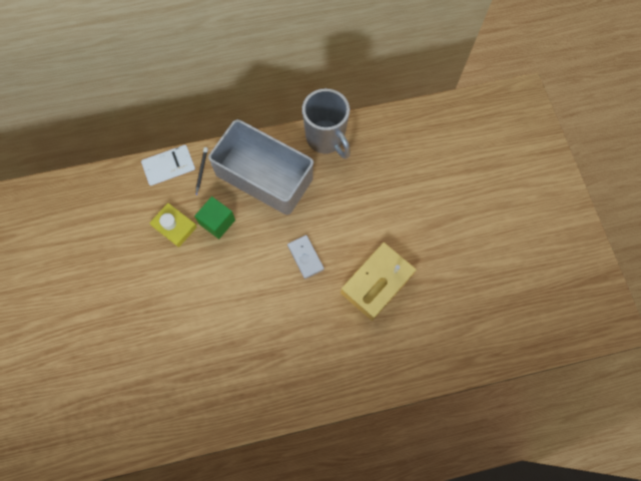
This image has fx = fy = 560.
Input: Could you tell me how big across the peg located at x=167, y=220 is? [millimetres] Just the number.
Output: 24
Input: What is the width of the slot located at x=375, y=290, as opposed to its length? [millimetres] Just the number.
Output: 16
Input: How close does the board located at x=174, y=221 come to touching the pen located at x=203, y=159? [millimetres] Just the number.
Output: 44
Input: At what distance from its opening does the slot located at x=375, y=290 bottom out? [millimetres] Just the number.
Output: 25
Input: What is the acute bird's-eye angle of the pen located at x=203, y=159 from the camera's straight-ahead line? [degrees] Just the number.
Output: 6
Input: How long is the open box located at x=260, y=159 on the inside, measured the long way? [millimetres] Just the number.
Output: 156
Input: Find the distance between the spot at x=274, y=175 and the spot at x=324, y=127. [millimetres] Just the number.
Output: 136
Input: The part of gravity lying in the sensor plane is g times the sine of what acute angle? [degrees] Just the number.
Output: 18
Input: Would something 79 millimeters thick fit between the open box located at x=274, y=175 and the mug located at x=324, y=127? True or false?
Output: false
